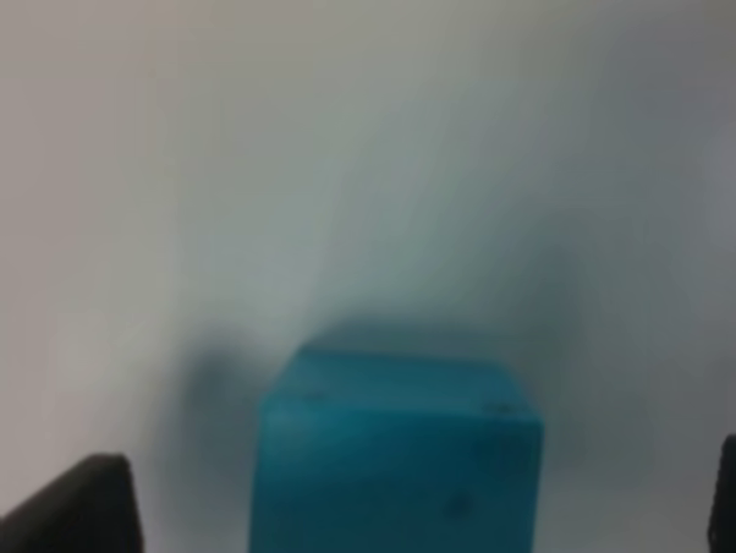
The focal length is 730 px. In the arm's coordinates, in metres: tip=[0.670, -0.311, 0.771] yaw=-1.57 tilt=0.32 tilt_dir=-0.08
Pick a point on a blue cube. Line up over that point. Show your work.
Blue cube: pixel (397, 478)
Spot straight below the gripper: (417, 487)
Error right in the image ≈ -0.003 m
Error up in the image ≈ 0.005 m
Image right, in the arm's axes = (cos(yaw), sin(yaw)) = (cos(-1.57), sin(-1.57)) = (0.001, -1.000)
Image up, in the arm's axes = (-sin(yaw), cos(yaw)) = (1.000, 0.001)
Move = error right · image right + error up · image up = -0.003 · (0.001, -1.000) + 0.005 · (1.000, 0.001) = (0.005, 0.003) m
Target = tip + move = (0.670, -0.311) + (0.005, 0.003) = (0.675, -0.308) m
Length of the move = √(0.005² + 0.003²) = 0.006 m
Lined up to begin with (within 0.02 m)? 0.006 < 0.02, so yes
